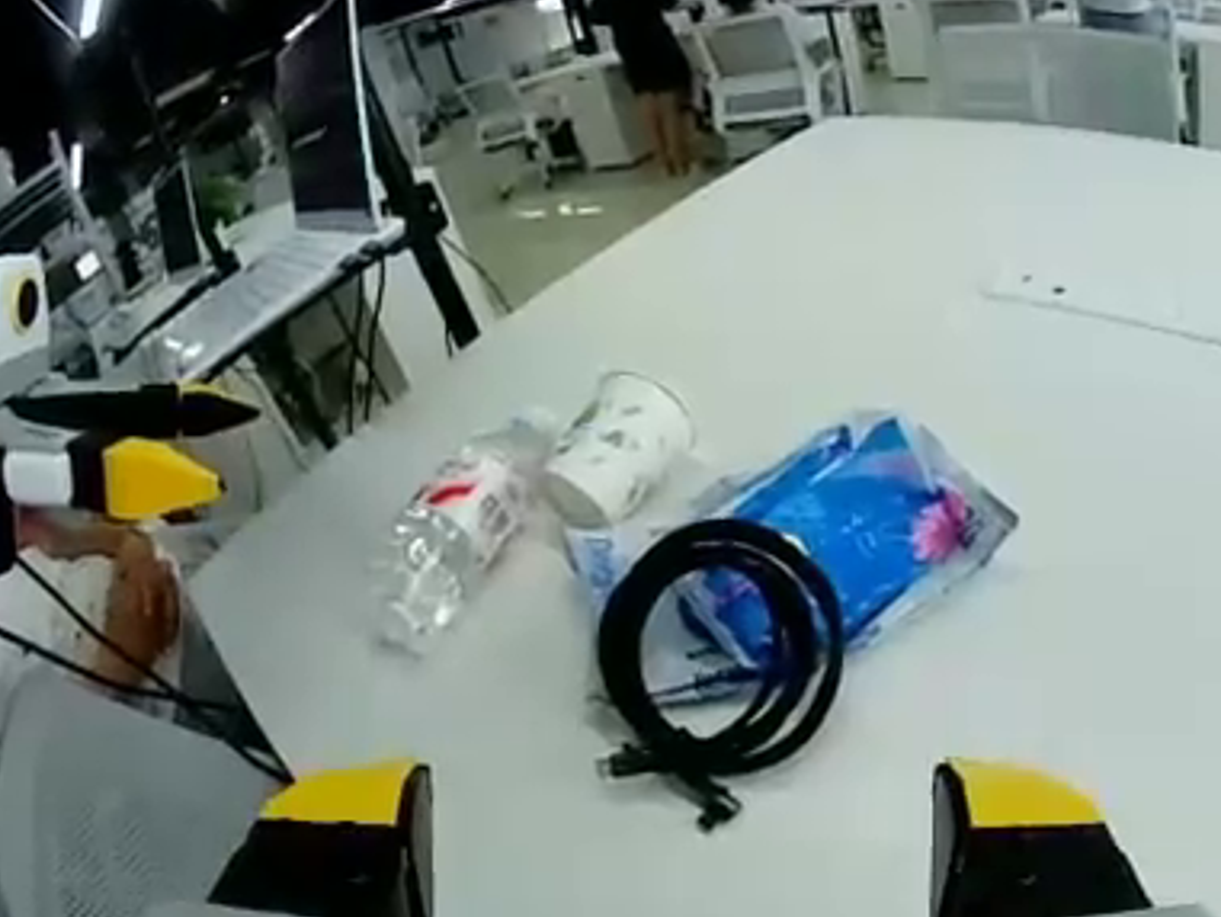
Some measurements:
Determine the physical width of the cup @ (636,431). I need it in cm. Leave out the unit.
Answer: 5.9
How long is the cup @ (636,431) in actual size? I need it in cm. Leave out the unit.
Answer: 9.6
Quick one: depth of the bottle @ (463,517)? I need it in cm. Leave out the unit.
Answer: 37.2
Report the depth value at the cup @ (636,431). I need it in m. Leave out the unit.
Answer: 0.381
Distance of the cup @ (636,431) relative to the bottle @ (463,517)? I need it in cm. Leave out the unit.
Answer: 11.0
